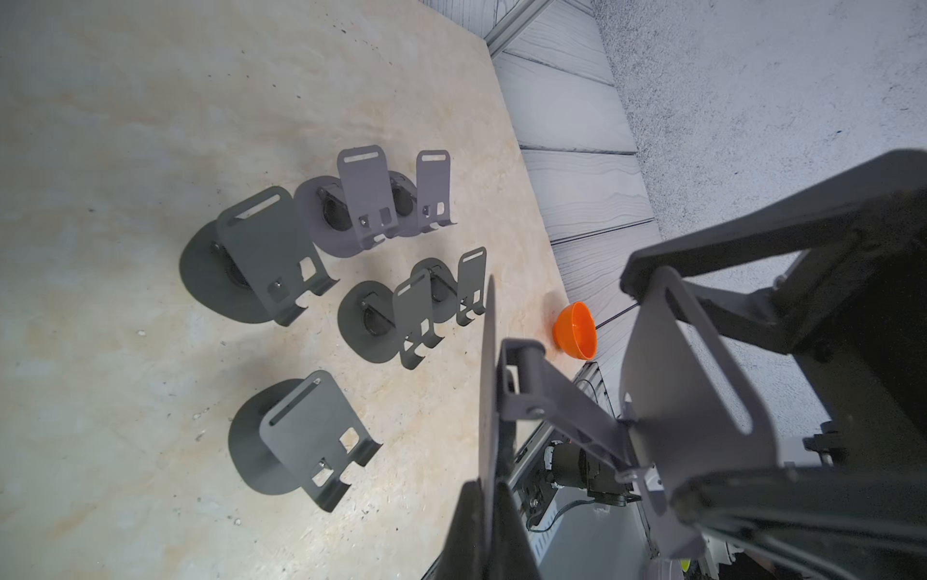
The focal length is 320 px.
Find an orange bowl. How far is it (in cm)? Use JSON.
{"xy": [574, 329], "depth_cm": 64.0}
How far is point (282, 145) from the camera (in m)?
0.311
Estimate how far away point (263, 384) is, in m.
0.262
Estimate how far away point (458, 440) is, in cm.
40.9
